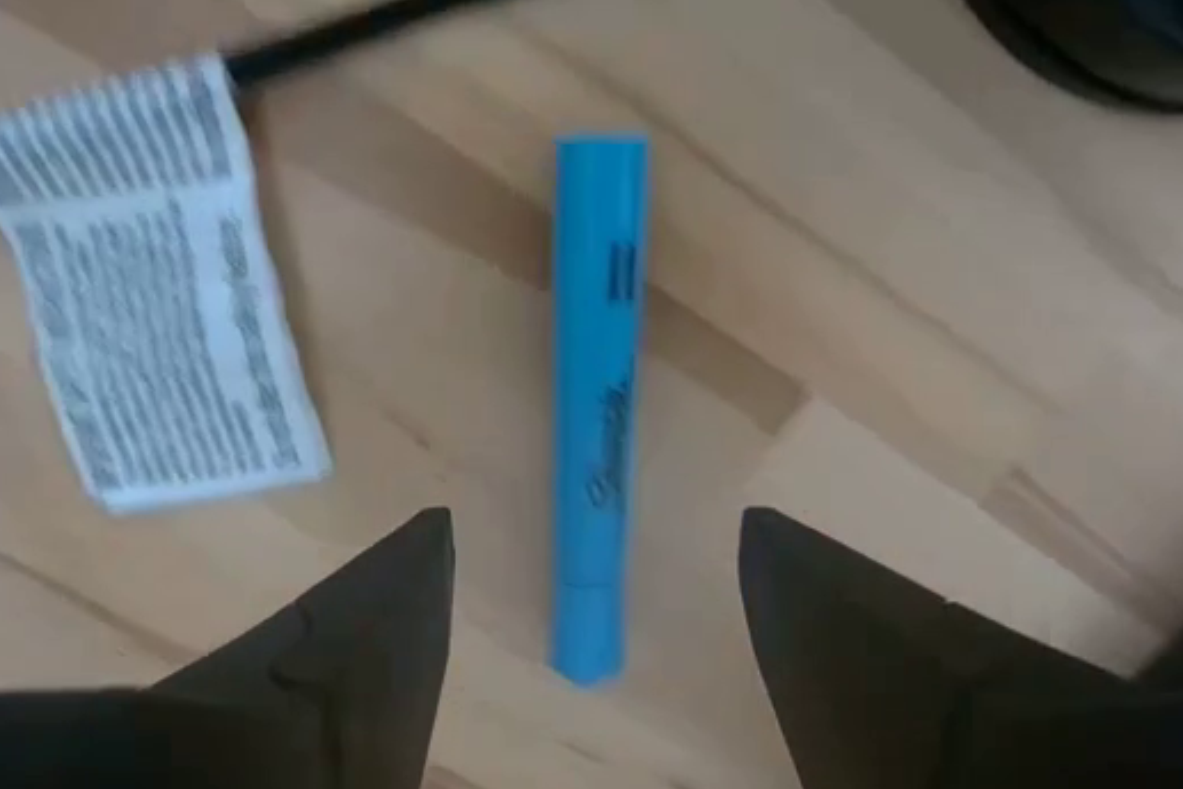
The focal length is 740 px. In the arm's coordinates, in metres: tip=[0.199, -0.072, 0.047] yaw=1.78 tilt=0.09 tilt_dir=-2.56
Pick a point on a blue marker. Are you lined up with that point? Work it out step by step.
Blue marker: pixel (598, 408)
Spot straight below the gripper: (590, 445)
Offset right in the picture ≈ 0.002 m
Offset up in the picture ≈ 0.008 m
Picture right, in the arm's axes = (cos(yaw), sin(yaw)) = (cos(1.78), sin(1.78)) = (-0.208, 0.978)
Picture up, in the arm's axes = (-sin(yaw), cos(yaw)) = (-0.978, -0.208)
Move = offset right × picture right + offset up × picture up = 0.002 × (-0.208, 0.978) + 0.008 × (-0.978, -0.208) = (-0.008, 0.000) m
Goal = tip + move = (0.199, -0.072) + (-0.008, 0.000) = (0.191, -0.072) m
Length of the move = √((-0.008)² + 0.000²) = 0.008 m
Lined up (within 0.02 m)? 0.008 < 0.02, so yes
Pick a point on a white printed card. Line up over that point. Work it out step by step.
White printed card: pixel (161, 284)
Spot straight below the gripper: (590, 445)
Offset right in the picture ≈ -0.088 m
Offset up in the picture ≈ 0.032 m
Picture right, in the arm's axes = (cos(yaw), sin(yaw)) = (cos(1.78), sin(1.78)) = (-0.208, 0.978)
Picture up, in the arm's axes = (-sin(yaw), cos(yaw)) = (-0.978, -0.208)
Move = offset right × picture right + offset up × picture up = -0.088 × (-0.208, 0.978) + 0.032 × (-0.978, -0.208) = (-0.013, -0.093) m
Goal = tip + move = (0.199, -0.072) + (-0.013, -0.093) = (0.186, -0.165) m
Length of the move = √((-0.013)² + (-0.093)²) = 0.094 m
Already lined up (within 0.02 m)? 0.094 ≥ 0.02, so no
